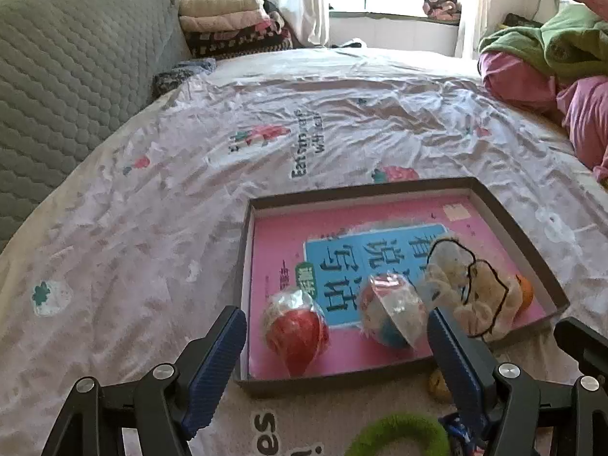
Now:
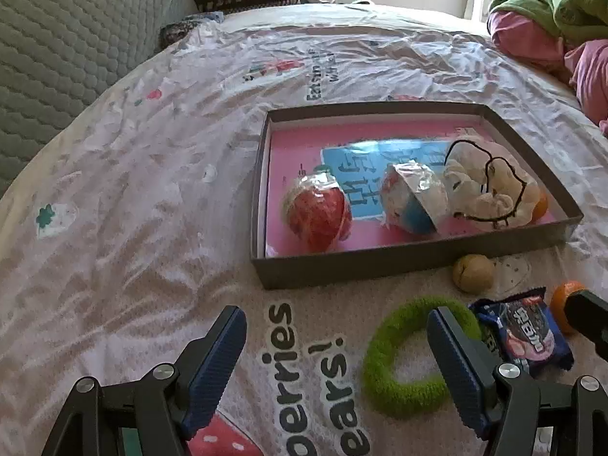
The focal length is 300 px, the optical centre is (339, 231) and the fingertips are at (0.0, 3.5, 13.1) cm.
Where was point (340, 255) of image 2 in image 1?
[316, 378]
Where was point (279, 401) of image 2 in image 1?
out of view
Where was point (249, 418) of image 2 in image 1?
out of view
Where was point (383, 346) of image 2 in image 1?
out of view
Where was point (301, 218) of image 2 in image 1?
[278, 344]
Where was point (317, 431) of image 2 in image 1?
out of view
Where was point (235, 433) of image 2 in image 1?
out of view
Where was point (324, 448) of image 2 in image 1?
out of view
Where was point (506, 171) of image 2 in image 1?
[488, 274]
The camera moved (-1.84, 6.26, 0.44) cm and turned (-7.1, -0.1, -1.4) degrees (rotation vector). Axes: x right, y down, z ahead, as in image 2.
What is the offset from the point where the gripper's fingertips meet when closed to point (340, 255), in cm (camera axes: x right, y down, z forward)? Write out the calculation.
Same point in image 1: (316, 378)
Lens distortion: too large to triangulate
Depth ≈ 20.1 cm
Right of the camera = (x − centre x) × depth ÷ focal length = (340 − 339) × 20.1 ÷ 300 = 0.1 cm
Down from the camera = (y − centre y) × depth ÷ focal length = (255 − 231) × 20.1 ÷ 300 = 1.6 cm
Offset = (right, down, depth) − fingertips = (0.1, 1.6, 20.1) − (0.0, 3.5, 13.1) = (0.1, -1.9, 7.0) cm
Between the fingers? no
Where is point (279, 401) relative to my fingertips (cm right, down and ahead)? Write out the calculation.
Same point in image 1: out of view, so can't triangulate
Depth ≈ 15.5 cm
Right of the camera ≈ -3.6 cm
Down from the camera ≈ 10.1 cm
Offset = (right, down, depth) − fingertips = (-3.6, 10.1, 15.5) − (0.0, 3.5, 13.1) = (-3.6, 6.6, 2.4) cm
Between the fingers? no
